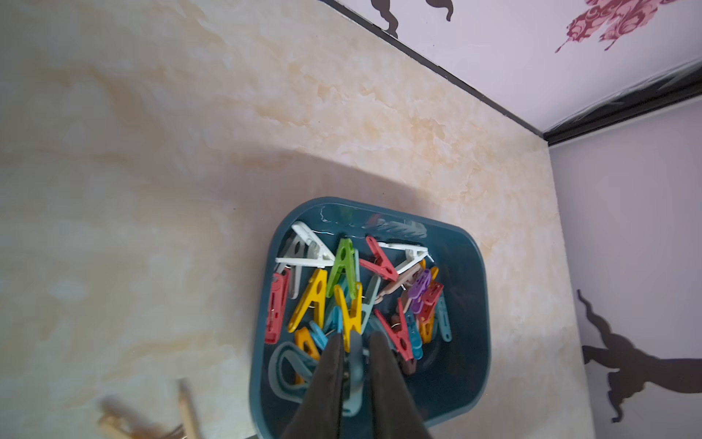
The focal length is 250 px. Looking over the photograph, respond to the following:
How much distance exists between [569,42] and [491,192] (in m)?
0.286

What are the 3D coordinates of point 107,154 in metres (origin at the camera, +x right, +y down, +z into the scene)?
(-0.172, -0.038, 0.172)

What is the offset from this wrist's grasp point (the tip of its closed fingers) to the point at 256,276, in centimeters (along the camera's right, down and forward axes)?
(-8.2, 0.1, 11.6)

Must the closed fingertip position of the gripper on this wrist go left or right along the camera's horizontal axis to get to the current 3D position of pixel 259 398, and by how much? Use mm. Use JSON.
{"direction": "left", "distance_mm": 53}

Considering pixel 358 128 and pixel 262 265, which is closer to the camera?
pixel 262 265

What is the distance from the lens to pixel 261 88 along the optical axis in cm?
24.2

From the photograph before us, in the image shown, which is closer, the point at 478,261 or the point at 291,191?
the point at 291,191

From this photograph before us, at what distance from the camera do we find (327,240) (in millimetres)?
247

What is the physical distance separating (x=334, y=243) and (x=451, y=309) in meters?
0.175

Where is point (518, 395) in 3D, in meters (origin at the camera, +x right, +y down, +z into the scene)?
(0.264, 0.272, 0.388)

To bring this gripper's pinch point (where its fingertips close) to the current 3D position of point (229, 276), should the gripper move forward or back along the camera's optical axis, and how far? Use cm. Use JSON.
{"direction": "forward", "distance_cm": 10.5}

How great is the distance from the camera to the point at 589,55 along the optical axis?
46.5 cm

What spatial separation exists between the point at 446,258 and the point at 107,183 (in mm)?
332

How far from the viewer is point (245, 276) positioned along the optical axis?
206 mm

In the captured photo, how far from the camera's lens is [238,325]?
19.8cm

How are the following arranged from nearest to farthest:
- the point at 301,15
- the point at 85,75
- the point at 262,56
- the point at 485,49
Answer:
the point at 85,75, the point at 262,56, the point at 301,15, the point at 485,49

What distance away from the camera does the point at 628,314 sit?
1.788 ft

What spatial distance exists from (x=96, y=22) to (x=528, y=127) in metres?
0.801

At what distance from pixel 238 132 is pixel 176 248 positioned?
0.105m

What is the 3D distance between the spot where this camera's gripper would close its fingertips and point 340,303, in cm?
13.0

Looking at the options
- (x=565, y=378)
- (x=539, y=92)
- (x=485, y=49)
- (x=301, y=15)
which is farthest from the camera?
(x=539, y=92)

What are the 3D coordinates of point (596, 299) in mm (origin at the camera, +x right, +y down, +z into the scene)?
(589, 197, 589)

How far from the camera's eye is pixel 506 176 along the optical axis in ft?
1.594

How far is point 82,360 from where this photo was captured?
0.150 meters

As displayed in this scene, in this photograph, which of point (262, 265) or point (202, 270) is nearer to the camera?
point (202, 270)

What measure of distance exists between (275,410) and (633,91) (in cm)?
89.2

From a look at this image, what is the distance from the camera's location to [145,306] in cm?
17.0
